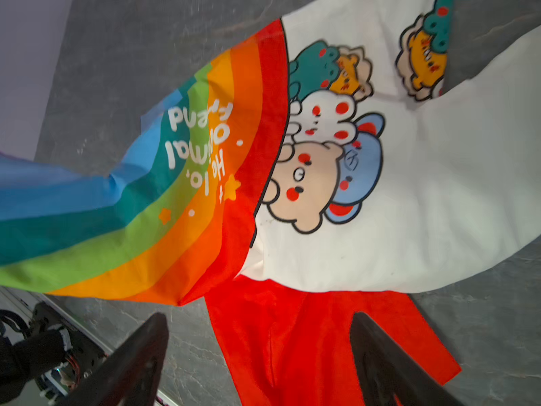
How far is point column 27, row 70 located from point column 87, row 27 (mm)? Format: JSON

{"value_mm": 179}

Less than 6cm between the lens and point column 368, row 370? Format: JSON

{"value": false}

